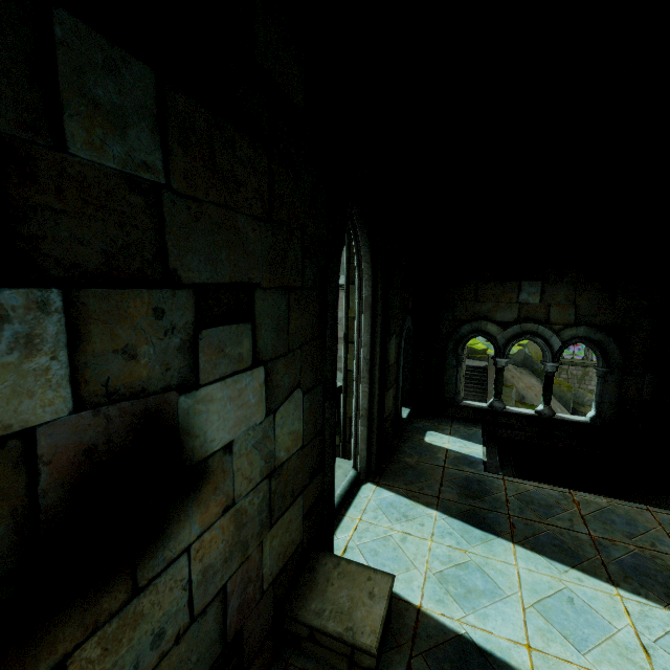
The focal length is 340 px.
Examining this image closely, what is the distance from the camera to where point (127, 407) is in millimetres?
1417

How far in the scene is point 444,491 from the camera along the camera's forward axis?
5184mm

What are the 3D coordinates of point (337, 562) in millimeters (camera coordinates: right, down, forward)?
(25, 2198, 3234)

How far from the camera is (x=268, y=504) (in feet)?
8.28

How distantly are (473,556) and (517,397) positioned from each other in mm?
24681

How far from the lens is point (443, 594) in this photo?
3.45 metres

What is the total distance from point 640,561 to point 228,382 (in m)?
5.18

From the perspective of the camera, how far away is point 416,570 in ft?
12.3

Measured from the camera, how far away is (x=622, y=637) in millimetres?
3057

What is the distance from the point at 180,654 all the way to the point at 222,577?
1.23 feet

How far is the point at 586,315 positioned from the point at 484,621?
19.9ft

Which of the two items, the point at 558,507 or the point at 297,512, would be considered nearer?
the point at 297,512

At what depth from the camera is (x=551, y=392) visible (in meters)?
7.29

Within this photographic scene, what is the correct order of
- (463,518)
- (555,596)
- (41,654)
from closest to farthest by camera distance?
(41,654), (555,596), (463,518)

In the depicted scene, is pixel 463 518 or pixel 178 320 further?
pixel 463 518

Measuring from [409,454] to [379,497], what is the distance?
1.50 meters

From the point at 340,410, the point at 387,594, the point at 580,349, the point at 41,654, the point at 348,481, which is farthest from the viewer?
the point at 580,349

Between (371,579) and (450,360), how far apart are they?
5.68 meters

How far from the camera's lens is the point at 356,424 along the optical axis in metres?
5.48

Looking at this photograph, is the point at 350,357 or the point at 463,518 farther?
the point at 350,357

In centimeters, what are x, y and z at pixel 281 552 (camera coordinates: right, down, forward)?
(-44, 179, 276)

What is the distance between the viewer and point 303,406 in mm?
2938

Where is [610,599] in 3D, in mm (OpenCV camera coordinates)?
(2823, 2705, 3428)
